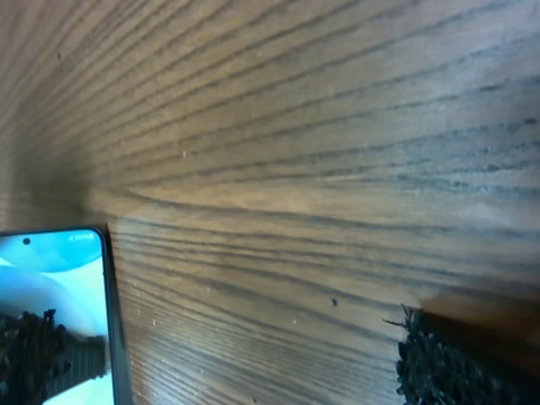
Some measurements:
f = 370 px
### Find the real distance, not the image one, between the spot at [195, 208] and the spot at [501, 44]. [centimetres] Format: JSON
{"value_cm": 10.8}

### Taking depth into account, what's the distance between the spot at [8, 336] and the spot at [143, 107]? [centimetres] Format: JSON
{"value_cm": 11.0}

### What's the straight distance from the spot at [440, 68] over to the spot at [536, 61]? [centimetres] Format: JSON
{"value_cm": 1.7}

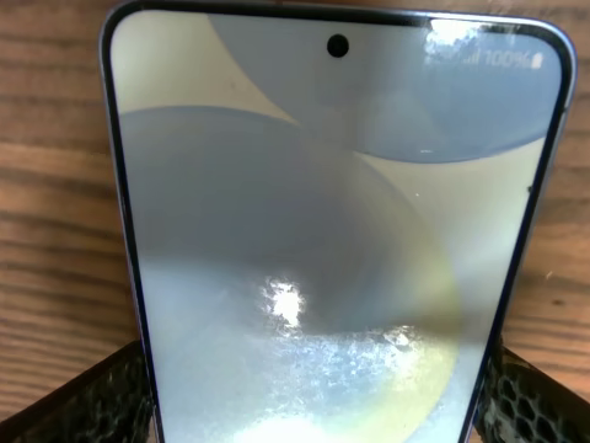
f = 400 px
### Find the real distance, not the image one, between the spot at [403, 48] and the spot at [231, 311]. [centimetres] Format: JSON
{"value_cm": 6.2}

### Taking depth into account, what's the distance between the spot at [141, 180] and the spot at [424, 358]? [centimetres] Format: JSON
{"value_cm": 7.1}

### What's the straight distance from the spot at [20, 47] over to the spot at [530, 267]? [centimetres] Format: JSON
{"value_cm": 10.8}

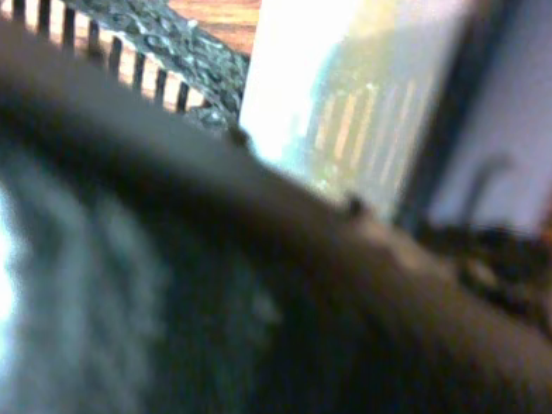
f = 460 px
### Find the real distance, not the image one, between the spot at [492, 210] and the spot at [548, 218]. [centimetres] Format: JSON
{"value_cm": 0.8}

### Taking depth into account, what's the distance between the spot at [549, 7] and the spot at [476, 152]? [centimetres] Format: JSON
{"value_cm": 2.2}

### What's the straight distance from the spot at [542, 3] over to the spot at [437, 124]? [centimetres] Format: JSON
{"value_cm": 2.2}

